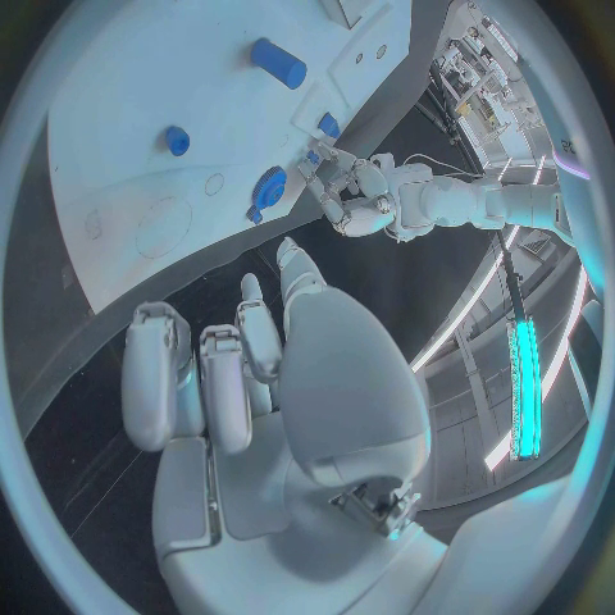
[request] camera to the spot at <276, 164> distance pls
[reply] about 21.3 cm
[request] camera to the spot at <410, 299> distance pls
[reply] about 88.1 cm
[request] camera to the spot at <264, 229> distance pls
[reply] about 37.1 cm
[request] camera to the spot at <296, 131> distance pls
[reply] about 18.4 cm
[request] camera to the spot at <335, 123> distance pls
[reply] about 18.8 cm
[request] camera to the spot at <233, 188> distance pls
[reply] about 18.6 cm
